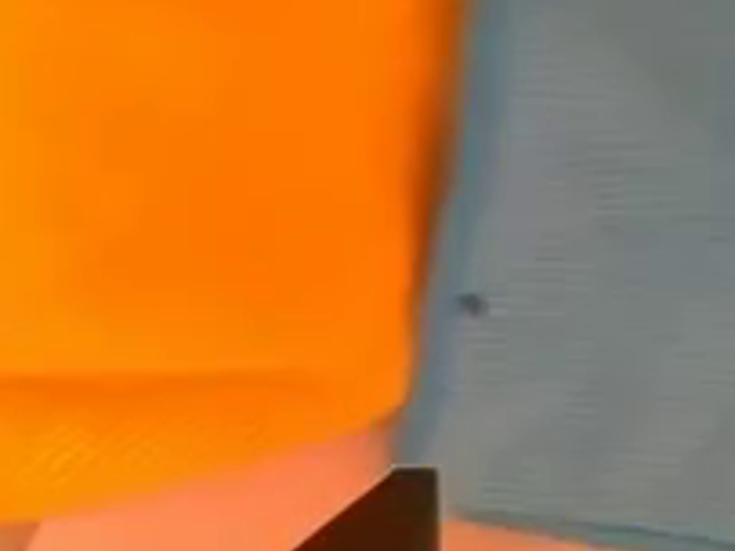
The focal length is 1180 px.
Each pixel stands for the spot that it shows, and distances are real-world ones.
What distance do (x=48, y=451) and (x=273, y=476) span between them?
37 mm

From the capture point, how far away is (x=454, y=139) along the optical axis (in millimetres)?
179

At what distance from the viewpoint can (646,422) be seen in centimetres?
18.9

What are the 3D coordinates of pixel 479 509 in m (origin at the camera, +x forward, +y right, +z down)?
(0.196, 0.019, 0.039)

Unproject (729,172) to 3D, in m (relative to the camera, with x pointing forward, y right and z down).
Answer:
(0.178, 0.057, -0.016)

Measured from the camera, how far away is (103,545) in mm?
210

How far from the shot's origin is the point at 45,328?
183 millimetres

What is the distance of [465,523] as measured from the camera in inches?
7.80

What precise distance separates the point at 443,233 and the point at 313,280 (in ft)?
0.071

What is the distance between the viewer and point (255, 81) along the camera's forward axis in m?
0.181

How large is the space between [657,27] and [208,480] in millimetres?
106

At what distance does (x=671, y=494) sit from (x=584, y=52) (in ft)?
0.242

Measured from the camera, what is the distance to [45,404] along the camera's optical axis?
0.188 m

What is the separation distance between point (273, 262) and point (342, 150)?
20 millimetres

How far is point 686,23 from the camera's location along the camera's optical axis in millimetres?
169

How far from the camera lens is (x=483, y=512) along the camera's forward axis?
19.6 centimetres

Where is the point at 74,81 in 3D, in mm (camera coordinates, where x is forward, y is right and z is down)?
(186, -44, -29)
